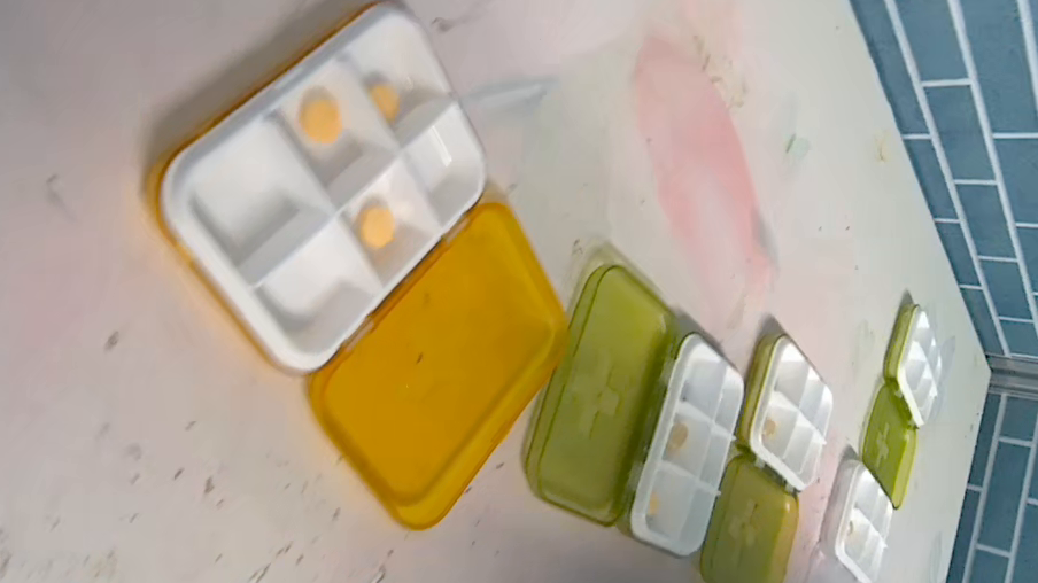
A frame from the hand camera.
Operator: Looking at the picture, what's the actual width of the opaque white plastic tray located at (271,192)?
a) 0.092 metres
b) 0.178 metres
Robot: a
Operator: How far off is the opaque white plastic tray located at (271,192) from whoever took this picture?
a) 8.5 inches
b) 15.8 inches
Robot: a
